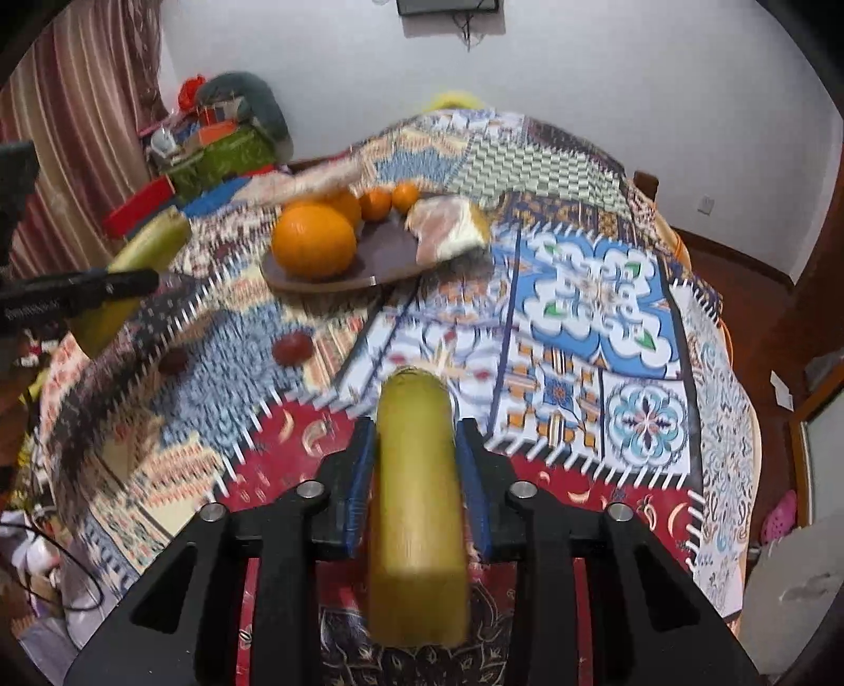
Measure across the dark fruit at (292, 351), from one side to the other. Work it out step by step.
Actual span ≈ 2.0 cm
Edges: (289, 333), (296, 365)
Apparent span = √((296 − 289)² + (365 − 333)²) = 33 px
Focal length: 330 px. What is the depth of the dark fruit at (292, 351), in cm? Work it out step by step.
Depth = focal length × actual span / apparent span = 330 × 2.0 / 33 = 20.0 cm
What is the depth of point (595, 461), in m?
0.143
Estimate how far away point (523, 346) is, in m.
0.178
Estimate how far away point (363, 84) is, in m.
1.105
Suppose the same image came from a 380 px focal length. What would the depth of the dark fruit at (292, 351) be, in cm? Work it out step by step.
Depth = focal length × actual span / apparent span = 380 × 2.0 / 33 = 23.0 cm
